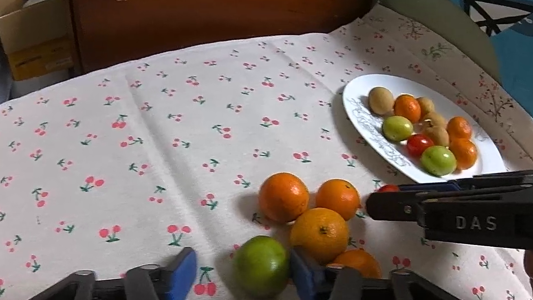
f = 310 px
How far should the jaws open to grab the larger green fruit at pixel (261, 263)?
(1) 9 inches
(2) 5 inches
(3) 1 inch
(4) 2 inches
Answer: (3)
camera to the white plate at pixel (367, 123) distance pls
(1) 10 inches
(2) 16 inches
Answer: (1)
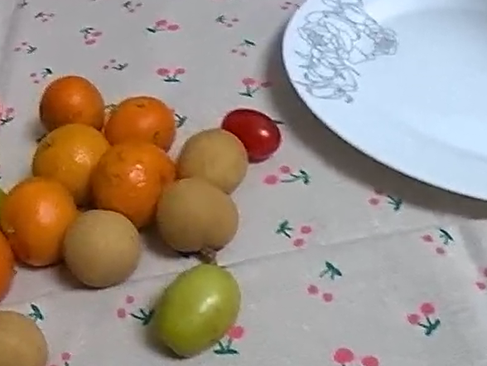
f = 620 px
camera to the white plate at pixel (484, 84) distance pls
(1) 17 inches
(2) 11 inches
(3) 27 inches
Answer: (2)
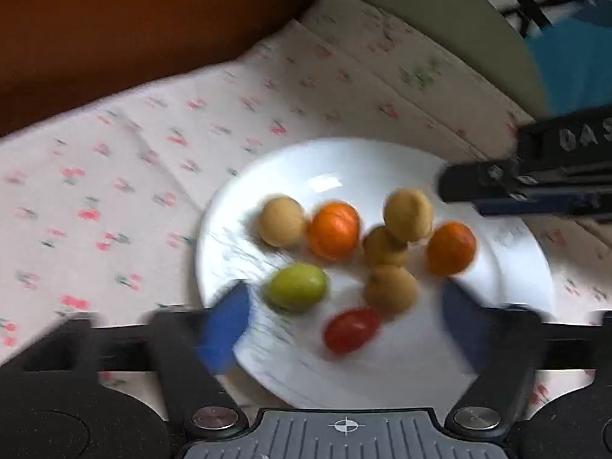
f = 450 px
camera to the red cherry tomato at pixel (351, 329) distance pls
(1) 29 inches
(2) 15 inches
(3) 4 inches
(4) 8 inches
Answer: (4)
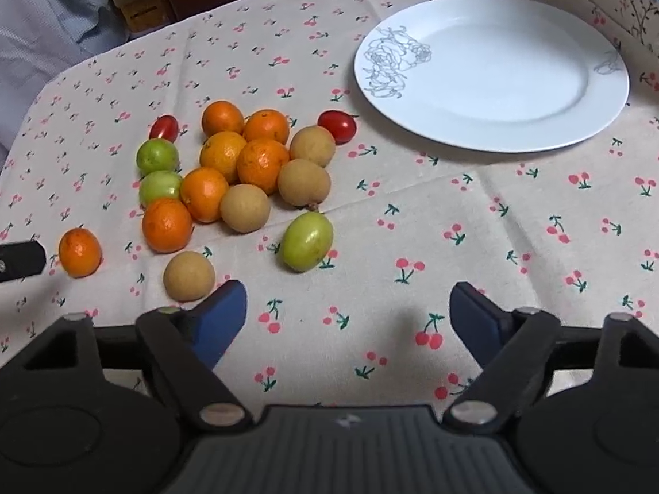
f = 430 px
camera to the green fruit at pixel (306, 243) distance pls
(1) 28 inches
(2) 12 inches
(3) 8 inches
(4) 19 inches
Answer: (3)
